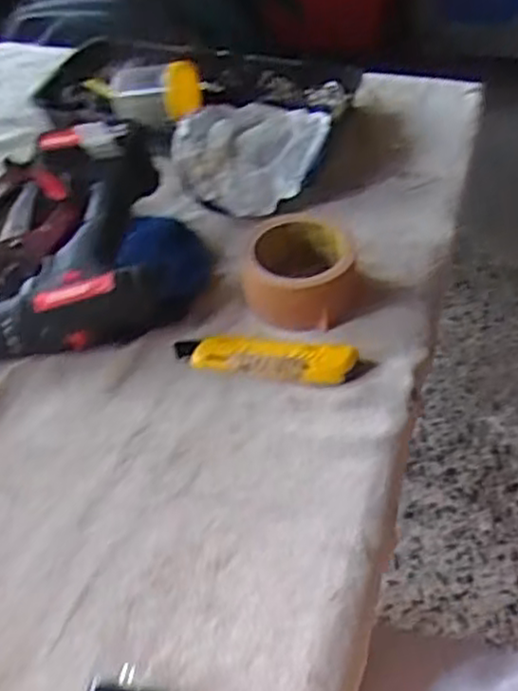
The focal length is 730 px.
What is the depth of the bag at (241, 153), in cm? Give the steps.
Edges: (170, 149), (323, 149)
Physical span across the line of sight ≈ 15.8 cm
Span in pixels = 323 − 170 = 153 px
Depth = focal length × physical span / span in pixels = 730 × 15.8 / 153 = 75.4 cm
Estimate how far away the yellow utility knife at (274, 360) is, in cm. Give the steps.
Edges: (174, 351), (373, 368)
Physical span across the line of sight ≈ 15.6 cm
Span in pixels = √((373 − 174)² + (368 − 351)²) = 200 px
Depth = focal length × physical span / span in pixels = 730 × 15.6 / 200 = 56.9 cm
